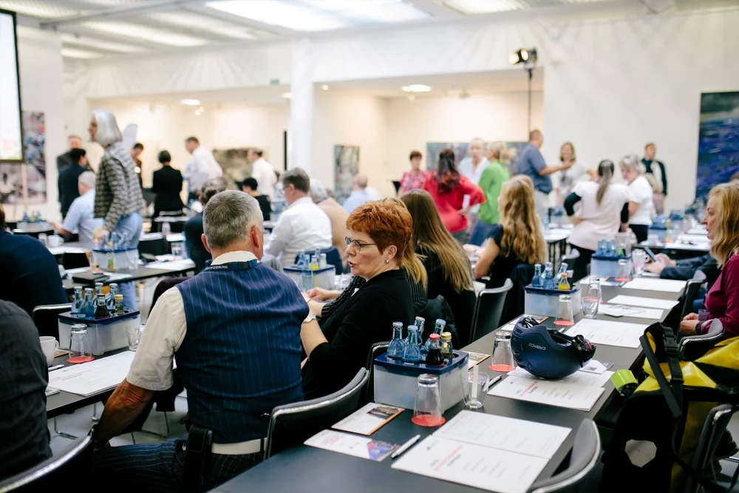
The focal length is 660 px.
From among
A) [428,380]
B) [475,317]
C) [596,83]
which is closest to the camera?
[428,380]

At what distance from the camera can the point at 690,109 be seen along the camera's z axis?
32.3 ft

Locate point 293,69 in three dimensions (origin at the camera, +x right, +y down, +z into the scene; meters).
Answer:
(-1.44, -3.36, 12.66)

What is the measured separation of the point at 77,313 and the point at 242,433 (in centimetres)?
123

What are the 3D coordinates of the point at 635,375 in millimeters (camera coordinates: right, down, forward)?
(1161, 563, 2895)

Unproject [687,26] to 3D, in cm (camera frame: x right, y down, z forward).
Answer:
(462, -318, 964)

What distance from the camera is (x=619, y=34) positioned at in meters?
10.1

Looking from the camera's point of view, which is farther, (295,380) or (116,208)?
(116,208)

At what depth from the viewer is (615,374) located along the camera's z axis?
90.6 inches

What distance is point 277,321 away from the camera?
2.06 meters

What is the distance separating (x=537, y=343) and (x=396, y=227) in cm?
71

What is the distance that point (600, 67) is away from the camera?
33.7 ft

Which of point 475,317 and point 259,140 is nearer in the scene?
point 475,317

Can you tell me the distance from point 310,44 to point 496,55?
3649mm

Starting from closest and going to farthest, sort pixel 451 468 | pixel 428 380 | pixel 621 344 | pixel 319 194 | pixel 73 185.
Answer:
pixel 451 468, pixel 428 380, pixel 621 344, pixel 319 194, pixel 73 185

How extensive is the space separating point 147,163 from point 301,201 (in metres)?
14.2

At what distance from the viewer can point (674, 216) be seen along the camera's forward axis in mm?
7855

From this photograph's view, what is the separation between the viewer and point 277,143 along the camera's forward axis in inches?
688

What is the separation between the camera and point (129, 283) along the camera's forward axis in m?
5.12

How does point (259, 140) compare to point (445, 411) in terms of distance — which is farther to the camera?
point (259, 140)

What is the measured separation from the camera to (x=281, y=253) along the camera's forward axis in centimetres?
509

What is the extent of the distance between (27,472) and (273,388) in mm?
751

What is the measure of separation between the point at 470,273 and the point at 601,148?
7.38 m
